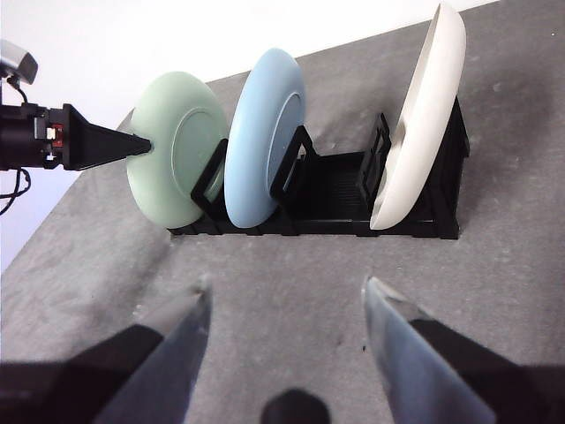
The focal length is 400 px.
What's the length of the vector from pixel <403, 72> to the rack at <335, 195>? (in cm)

About 23.2cm.

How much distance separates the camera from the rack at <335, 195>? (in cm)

Around 47.6cm.

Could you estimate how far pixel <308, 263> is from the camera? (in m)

The camera is 0.441m from pixel <308, 263>.

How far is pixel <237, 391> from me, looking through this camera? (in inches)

It's roughly 15.1in from the lens.

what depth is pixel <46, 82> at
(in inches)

About 41.0in from the camera.

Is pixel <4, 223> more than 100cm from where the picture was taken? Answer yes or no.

no

